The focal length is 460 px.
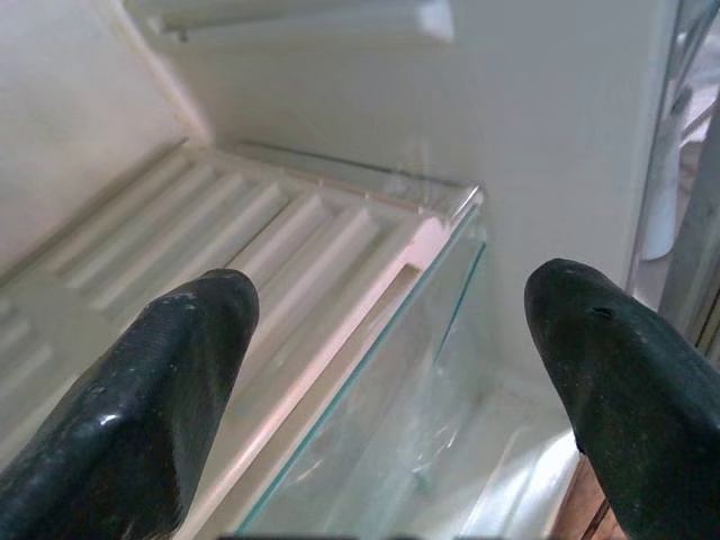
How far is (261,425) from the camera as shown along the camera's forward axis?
0.536ft

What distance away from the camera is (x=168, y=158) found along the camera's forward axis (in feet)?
1.238

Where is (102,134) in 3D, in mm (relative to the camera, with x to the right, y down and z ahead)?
(-200, -104, 354)

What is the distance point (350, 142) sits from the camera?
0.280m

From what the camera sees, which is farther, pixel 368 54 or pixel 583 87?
pixel 368 54

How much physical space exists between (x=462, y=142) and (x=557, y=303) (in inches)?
6.36

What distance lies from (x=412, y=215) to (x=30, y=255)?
31.4cm

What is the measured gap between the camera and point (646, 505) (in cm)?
6.7

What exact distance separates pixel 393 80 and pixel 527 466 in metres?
0.292

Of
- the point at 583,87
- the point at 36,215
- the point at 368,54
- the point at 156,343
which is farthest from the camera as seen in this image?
the point at 36,215

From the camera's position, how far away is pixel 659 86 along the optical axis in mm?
162

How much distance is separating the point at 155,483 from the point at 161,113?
0.377 metres

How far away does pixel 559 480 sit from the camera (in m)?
0.336

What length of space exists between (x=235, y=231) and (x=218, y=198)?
0.038 meters

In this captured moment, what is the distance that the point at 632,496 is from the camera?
6.9 centimetres

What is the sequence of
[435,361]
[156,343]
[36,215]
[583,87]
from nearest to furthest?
[156,343] < [583,87] < [435,361] < [36,215]

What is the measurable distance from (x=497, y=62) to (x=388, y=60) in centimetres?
5.4

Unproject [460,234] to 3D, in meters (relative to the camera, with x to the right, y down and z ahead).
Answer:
(0.051, -0.018, 0.236)

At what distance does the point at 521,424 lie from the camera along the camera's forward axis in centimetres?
36.4

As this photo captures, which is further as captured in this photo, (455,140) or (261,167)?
(261,167)

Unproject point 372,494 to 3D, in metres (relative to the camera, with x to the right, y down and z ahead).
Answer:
(0.007, 0.141, 0.285)

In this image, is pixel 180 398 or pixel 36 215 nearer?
pixel 180 398

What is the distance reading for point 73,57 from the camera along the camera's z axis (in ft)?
1.077
